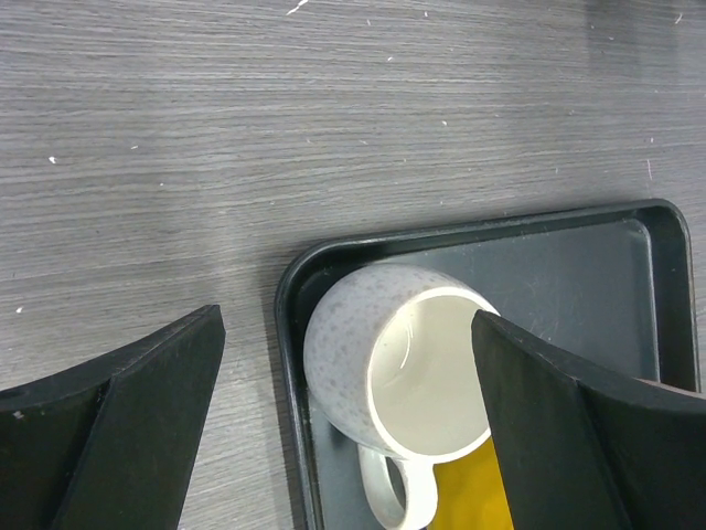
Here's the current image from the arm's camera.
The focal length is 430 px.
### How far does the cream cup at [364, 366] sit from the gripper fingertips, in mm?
35 mm

